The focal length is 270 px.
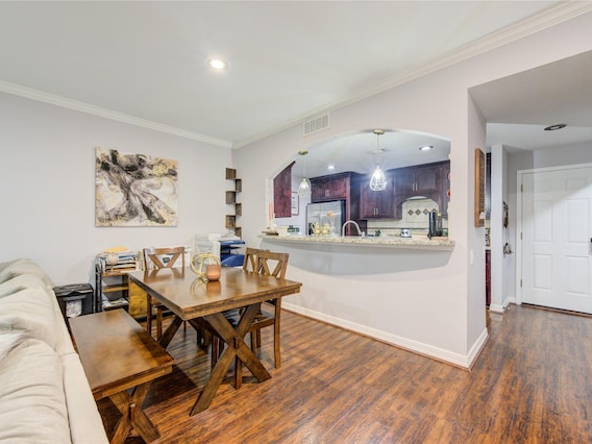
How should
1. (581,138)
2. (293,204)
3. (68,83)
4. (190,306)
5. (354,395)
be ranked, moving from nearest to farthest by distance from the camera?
1. (190,306)
2. (354,395)
3. (68,83)
4. (581,138)
5. (293,204)

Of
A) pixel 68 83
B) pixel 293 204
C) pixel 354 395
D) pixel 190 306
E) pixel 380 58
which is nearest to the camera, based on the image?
pixel 190 306

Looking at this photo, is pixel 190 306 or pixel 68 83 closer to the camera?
pixel 190 306

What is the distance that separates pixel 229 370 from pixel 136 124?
11.1ft

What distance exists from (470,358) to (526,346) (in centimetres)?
94

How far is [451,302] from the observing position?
241 centimetres

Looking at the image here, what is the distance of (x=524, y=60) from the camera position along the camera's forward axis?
1998mm

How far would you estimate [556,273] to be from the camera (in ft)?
13.6

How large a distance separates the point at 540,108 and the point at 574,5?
3.44ft

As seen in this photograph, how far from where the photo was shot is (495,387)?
6.91 ft

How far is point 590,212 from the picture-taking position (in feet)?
12.7

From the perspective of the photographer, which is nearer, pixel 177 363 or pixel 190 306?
pixel 190 306

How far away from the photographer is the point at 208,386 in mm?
1865

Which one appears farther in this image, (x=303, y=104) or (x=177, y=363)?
(x=303, y=104)

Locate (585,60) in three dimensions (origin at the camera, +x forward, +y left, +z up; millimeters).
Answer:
(1885, -1972, 1099)

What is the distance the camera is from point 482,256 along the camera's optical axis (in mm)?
2867

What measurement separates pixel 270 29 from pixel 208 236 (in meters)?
2.90

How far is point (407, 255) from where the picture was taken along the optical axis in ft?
8.93

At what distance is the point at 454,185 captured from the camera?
2.40m

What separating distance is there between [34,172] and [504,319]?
6.02m

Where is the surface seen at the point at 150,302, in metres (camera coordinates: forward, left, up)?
(2.75, 1.47, -0.81)

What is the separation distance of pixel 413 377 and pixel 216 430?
1.53 meters

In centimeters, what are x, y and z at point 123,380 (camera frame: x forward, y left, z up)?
(133, 85, -78)
